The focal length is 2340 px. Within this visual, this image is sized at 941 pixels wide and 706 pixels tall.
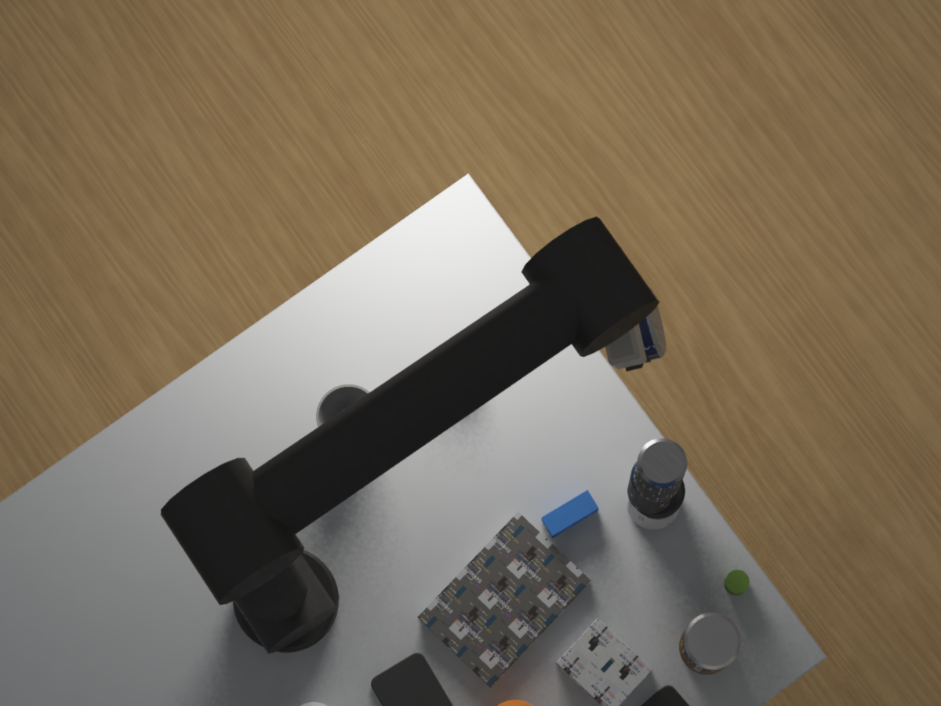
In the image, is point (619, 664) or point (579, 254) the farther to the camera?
point (619, 664)

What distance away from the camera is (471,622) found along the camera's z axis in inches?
111.24

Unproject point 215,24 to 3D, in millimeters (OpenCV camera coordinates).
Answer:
(-417, -536, 3817)

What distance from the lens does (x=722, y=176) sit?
3.738 metres

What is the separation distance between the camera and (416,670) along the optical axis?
9.278 feet

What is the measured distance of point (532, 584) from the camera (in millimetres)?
2831

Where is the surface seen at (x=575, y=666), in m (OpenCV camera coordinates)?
(0.126, 0.376, 2.802)

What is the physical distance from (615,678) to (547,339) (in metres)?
0.654

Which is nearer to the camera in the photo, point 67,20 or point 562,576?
point 562,576

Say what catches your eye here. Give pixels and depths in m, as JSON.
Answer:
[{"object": "box", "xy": [604, 665], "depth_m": 2.801}, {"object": "can", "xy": [659, 470], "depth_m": 2.479}]

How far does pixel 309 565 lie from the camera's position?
9.284 feet

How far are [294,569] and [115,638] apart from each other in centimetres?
43.1

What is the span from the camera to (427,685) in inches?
111.18

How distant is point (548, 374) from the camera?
114.11 inches

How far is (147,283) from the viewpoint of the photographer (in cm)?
373.9

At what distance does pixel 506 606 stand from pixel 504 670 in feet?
0.250

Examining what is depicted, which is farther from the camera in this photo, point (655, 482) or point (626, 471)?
point (626, 471)

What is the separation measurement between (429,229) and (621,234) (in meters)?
0.841
